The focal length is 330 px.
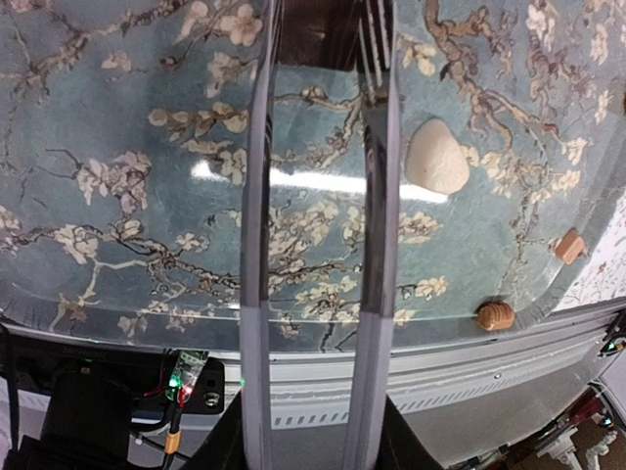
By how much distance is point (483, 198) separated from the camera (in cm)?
17.4

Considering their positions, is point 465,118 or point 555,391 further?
point 555,391

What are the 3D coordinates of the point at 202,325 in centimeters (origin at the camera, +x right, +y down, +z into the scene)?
(-6.3, 5.5, 18.2)

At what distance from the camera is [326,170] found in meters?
0.147

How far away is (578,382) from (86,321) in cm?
86.1

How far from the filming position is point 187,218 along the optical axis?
0.481 feet

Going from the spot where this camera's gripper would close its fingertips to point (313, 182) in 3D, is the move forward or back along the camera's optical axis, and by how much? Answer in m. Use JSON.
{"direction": "forward", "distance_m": 0.055}

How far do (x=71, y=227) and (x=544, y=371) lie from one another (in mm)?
566

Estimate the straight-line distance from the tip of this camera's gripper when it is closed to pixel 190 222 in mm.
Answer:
96

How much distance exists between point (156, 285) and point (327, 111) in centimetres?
12.3

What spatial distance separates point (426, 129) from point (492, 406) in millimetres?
452

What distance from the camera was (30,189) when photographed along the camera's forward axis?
12.1 centimetres

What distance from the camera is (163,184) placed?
135 mm

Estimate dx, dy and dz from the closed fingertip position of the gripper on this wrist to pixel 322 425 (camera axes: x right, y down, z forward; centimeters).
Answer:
(1.2, 14.5, 20.4)

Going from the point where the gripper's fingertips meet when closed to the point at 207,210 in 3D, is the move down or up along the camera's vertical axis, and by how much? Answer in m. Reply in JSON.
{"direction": "up", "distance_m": 0.061}

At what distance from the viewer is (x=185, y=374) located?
202 millimetres

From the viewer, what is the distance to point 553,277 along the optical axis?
0.242 metres

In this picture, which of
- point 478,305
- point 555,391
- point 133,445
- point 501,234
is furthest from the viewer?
point 555,391

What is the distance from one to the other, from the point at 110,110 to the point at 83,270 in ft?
0.294

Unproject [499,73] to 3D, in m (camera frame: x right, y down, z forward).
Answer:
(0.093, -0.077, 0.134)

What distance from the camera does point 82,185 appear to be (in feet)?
0.416

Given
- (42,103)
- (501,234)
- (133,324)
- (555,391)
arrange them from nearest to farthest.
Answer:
1. (42,103)
2. (133,324)
3. (501,234)
4. (555,391)

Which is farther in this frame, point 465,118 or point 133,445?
point 133,445

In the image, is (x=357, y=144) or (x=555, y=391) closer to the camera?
(x=357, y=144)

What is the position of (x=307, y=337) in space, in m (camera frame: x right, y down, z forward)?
(-0.002, 0.065, 0.197)

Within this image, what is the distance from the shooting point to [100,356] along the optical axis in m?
0.186

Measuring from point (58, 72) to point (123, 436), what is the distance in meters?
0.217
